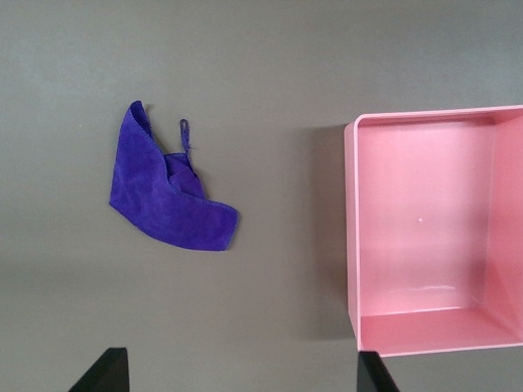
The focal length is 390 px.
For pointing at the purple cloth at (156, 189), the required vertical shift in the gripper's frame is up.
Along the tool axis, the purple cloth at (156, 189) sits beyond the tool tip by 39.1 centimeters.
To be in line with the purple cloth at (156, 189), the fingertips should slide 14.8 centimeters to the left.
